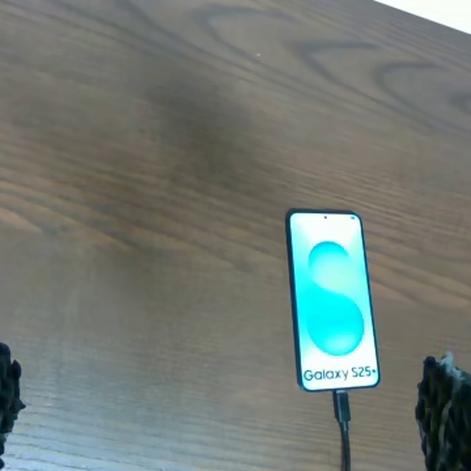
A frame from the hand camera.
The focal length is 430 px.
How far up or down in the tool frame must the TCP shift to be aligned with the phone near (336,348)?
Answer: Down 177 mm.
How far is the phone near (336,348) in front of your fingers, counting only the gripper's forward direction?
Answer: 218 mm.
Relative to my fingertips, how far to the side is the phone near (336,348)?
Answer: Right 100 mm.
